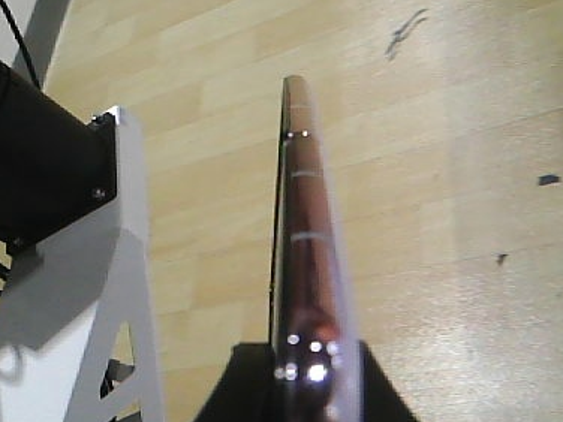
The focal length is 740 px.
Query: Given the surface at x=0, y=338 and the phone near x=300, y=222, return the one farther from the camera. Answer in a sentence.
Result: It would be the surface at x=0, y=338.
Query: Tell me how far into the scene the surface at x=559, y=323 sits, measured from the camera. Round it. Answer in a sentence.
Result: The camera is 43 inches from the surface at x=559, y=323.
Query: What's the camera depth reading for the surface at x=530, y=81? Round it. Answer in a sentence.
Result: Its depth is about 53 inches.
Query: Estimate the true distance between the phone near x=300, y=222 and the surface at x=44, y=105. Round it. Tell me briefly.
Result: Straight line: 18 inches.
